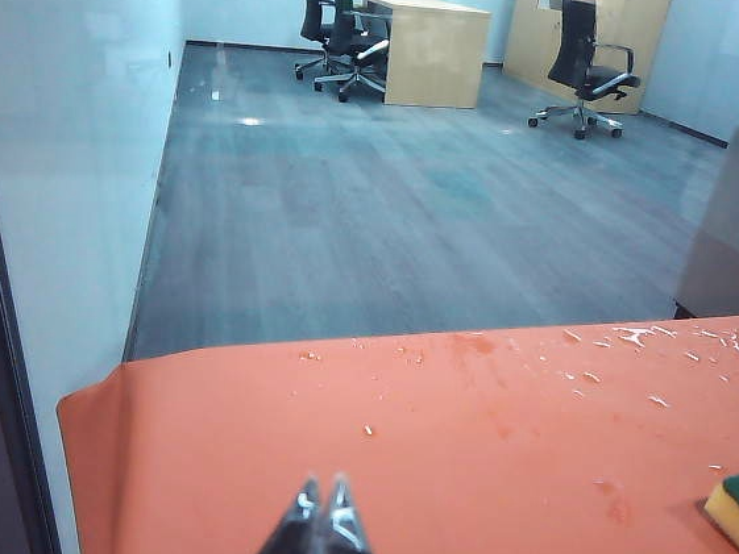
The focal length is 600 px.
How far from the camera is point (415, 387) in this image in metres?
0.457

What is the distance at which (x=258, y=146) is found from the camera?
3331 mm

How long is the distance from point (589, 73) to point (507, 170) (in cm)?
111.9

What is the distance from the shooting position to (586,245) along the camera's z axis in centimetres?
254.9

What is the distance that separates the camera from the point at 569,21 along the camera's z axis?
12.623 ft

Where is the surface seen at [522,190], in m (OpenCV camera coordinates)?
(0.804, -0.458, 3.120)

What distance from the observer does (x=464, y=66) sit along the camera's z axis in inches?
175.18

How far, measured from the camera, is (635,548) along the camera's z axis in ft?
1.134

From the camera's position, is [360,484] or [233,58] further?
[233,58]

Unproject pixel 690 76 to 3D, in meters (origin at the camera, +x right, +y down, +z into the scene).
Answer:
(2.256, -1.406, 4.147)

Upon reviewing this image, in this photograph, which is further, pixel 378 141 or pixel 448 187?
pixel 378 141

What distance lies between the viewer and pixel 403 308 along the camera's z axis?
193.6 cm

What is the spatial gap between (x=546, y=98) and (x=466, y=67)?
1.014 meters

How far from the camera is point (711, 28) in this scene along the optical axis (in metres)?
3.924

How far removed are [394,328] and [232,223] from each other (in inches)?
36.76

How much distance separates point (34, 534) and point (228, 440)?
0.830 ft

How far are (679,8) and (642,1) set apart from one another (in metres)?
0.261

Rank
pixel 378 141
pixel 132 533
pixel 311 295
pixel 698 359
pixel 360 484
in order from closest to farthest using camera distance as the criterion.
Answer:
pixel 132 533, pixel 360 484, pixel 698 359, pixel 311 295, pixel 378 141

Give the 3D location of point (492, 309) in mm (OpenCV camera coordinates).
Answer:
(408, 110, 1983)

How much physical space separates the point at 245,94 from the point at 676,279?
10.828 feet

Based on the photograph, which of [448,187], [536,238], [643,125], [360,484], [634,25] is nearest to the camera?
[360,484]

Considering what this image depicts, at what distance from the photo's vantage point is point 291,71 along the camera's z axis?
5.379 m

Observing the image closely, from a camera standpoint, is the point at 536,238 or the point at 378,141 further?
the point at 378,141
